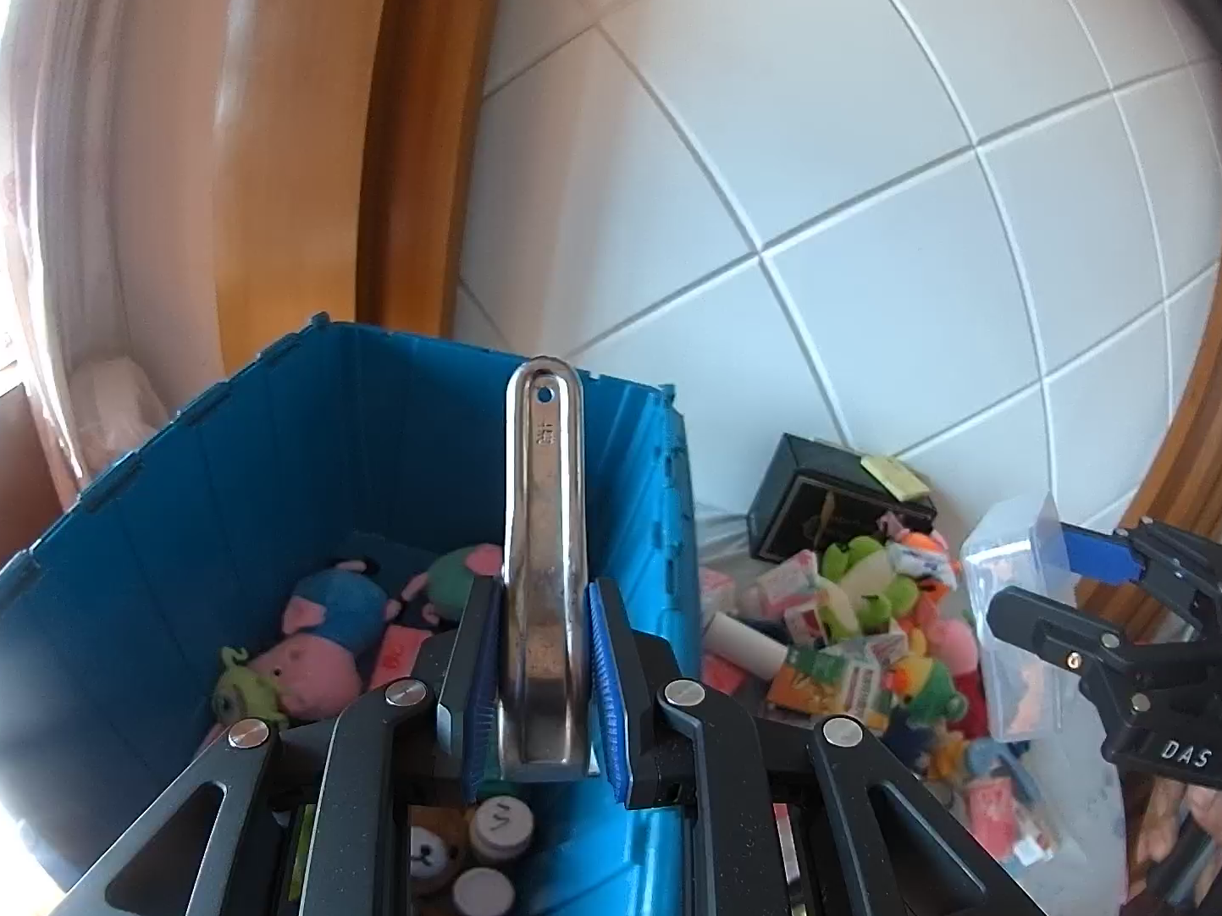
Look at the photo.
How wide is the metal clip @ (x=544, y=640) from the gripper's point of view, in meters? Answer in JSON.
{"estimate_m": 0.020}
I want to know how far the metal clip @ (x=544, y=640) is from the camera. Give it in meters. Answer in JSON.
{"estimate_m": 0.111}
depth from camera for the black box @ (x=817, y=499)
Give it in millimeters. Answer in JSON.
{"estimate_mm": 703}
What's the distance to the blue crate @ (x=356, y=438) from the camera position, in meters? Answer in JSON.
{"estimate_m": 0.617}
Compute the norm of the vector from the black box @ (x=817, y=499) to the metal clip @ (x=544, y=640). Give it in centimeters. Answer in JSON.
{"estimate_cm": 71.6}
